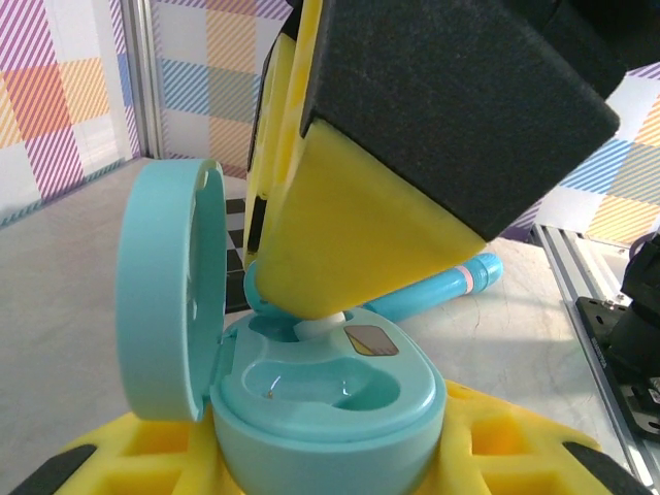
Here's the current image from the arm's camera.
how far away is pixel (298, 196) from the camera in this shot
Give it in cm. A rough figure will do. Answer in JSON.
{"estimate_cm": 6}
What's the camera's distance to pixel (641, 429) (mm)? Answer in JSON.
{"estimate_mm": 355}
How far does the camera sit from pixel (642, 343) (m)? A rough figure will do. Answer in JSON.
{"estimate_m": 0.40}
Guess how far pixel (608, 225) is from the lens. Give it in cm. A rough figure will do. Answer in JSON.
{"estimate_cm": 68}
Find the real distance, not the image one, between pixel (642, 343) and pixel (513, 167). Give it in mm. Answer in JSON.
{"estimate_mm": 455}
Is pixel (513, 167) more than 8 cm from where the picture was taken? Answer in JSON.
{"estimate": false}
